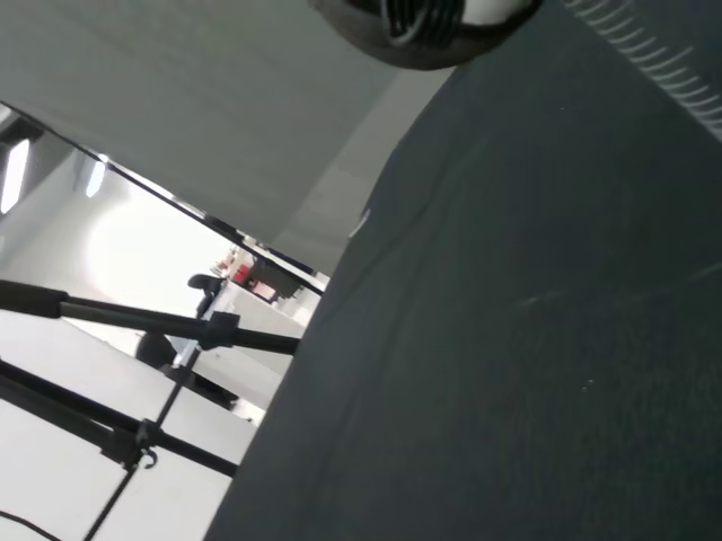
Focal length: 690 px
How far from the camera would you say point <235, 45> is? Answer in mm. 1463
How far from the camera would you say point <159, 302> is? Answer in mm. 7266
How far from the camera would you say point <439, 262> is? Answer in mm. 408
